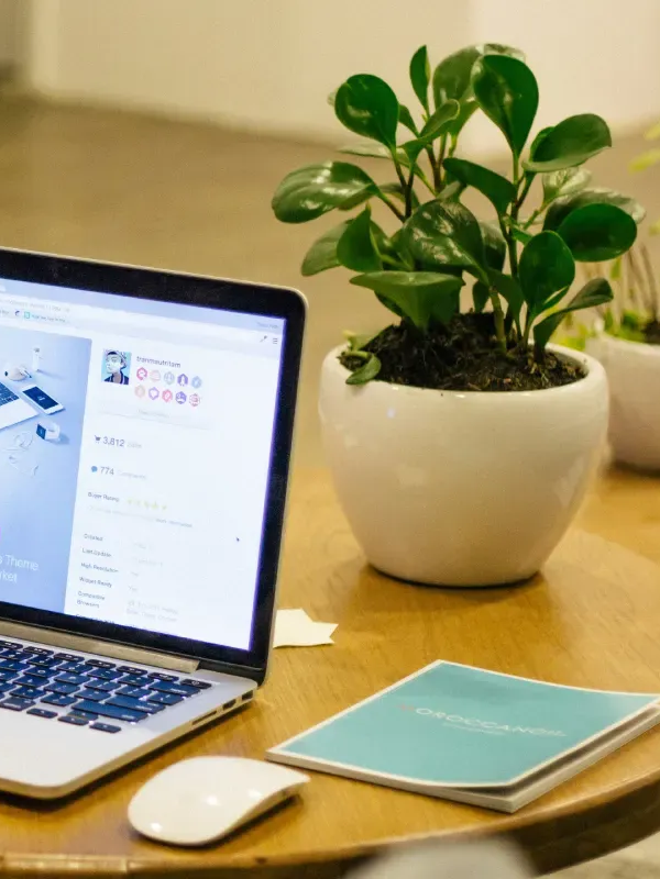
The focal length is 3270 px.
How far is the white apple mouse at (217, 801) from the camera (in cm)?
153.1
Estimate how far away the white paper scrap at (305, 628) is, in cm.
179.1
